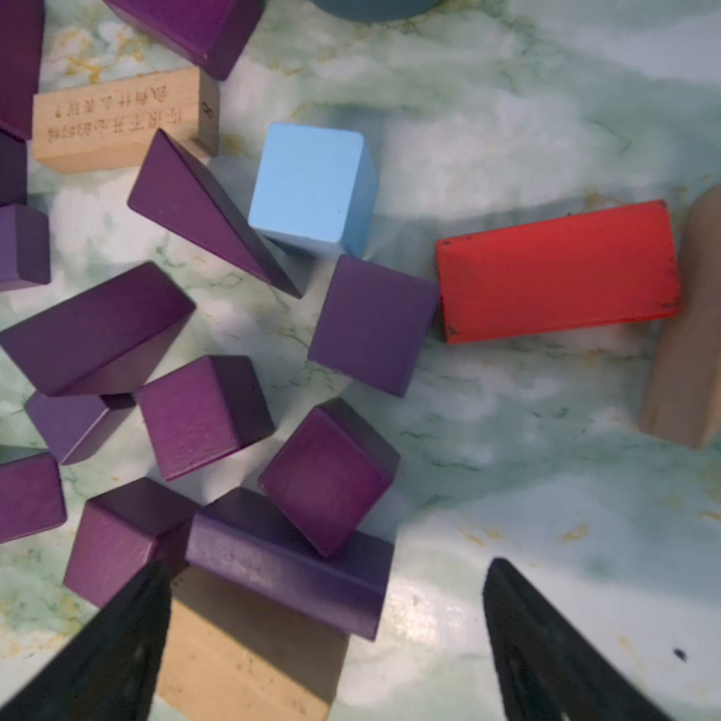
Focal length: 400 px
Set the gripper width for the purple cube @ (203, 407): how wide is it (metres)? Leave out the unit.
0.039
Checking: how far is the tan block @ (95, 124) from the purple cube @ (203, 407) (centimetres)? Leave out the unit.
11.4
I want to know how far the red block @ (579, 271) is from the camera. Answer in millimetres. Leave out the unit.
115
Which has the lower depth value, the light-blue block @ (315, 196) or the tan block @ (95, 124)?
light-blue block
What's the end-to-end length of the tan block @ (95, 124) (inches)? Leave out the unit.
3.0
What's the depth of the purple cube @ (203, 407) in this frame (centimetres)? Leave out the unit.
12.6
